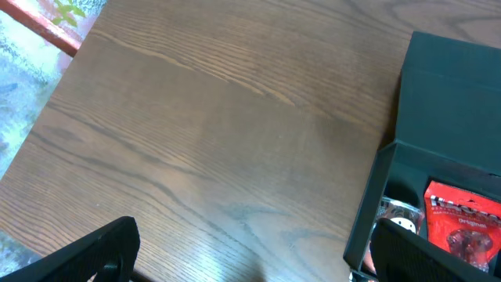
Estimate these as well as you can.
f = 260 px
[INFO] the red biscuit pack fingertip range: 40.3 cm
